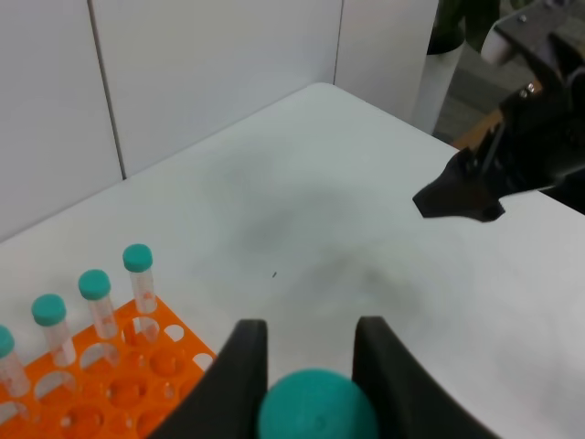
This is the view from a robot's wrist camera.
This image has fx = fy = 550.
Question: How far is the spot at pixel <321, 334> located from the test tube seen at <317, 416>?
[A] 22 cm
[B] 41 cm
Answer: B

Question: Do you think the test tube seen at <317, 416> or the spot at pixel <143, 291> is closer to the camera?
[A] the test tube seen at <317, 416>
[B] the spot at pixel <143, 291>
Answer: A

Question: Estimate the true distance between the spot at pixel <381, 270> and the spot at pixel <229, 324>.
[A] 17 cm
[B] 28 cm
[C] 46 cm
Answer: A

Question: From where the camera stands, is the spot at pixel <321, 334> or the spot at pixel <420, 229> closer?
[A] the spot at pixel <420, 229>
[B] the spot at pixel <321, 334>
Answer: B

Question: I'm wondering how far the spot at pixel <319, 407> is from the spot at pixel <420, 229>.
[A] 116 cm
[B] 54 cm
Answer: B

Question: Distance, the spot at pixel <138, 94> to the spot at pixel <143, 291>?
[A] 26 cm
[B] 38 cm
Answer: A

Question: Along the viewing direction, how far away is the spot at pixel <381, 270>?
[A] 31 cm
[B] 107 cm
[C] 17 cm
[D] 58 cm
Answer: D

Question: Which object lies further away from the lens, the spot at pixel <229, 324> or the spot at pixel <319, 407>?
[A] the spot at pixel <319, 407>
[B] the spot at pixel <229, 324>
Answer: B

